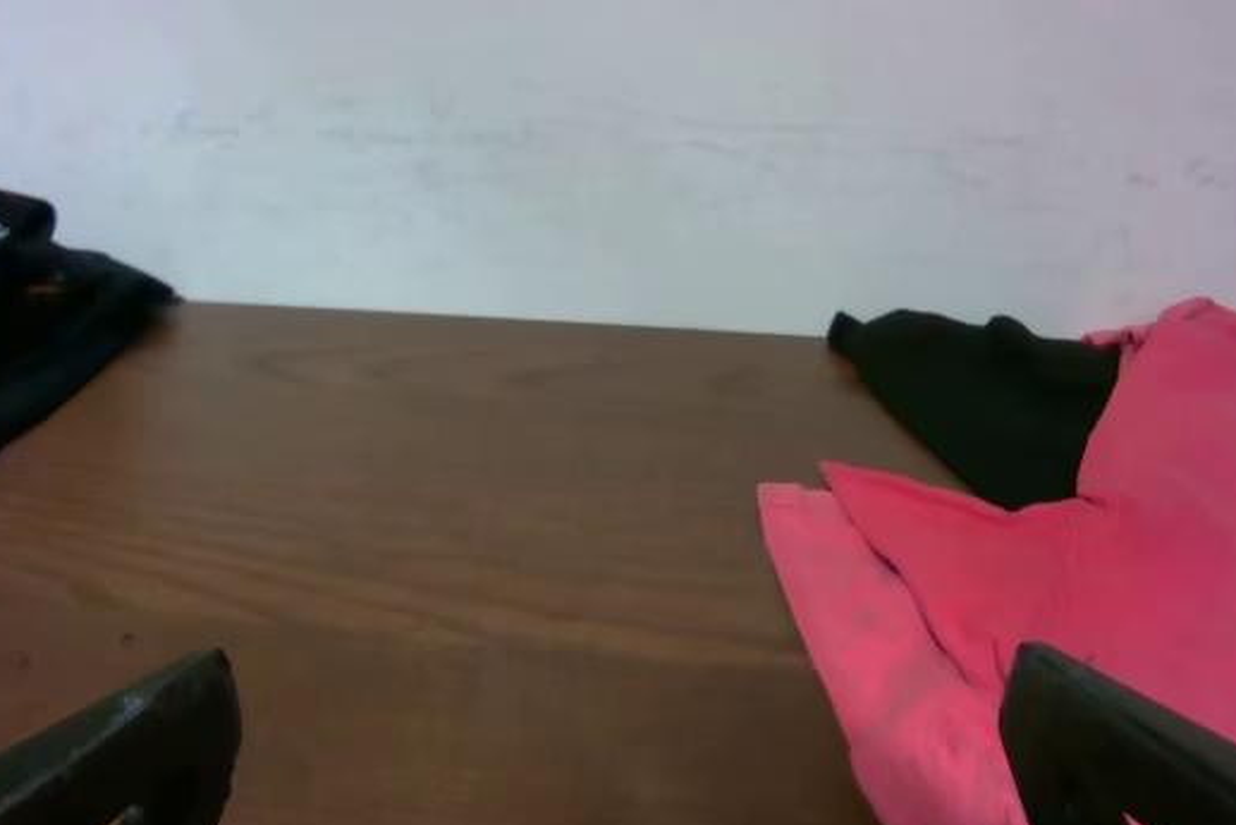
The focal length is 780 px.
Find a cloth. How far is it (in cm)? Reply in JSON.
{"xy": [995, 393], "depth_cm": 49.7}
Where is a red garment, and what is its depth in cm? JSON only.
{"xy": [1198, 575], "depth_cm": 33.8}
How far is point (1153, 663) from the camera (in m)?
0.299
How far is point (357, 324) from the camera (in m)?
0.624
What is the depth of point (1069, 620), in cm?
32.0
